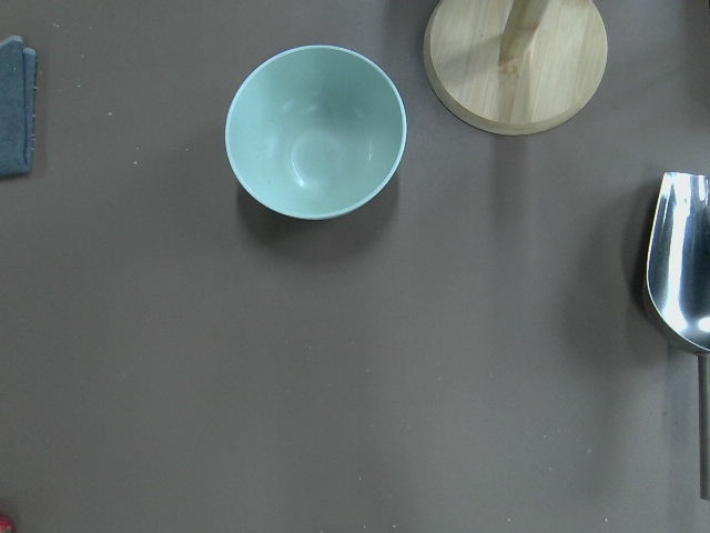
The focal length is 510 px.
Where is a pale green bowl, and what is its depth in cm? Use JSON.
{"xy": [316, 128], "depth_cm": 42.6}
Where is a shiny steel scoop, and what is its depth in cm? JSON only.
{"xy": [679, 249], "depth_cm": 37.7}
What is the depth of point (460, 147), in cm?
42.7
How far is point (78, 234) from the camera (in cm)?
43.9
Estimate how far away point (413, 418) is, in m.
0.40
